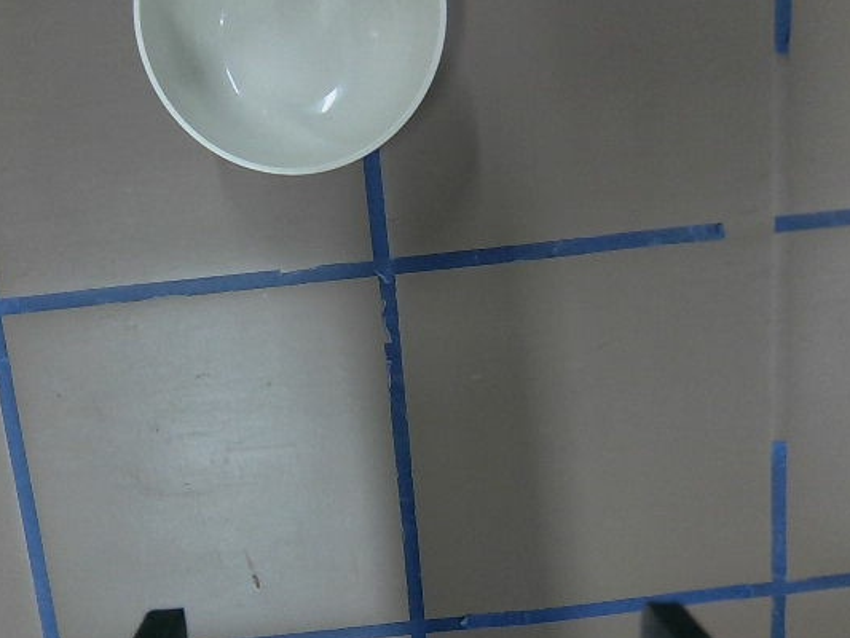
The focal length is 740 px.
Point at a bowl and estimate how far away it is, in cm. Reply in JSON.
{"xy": [292, 72], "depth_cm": 42.4}
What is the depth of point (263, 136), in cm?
42.8
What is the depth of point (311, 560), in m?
0.478
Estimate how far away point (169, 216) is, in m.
0.437
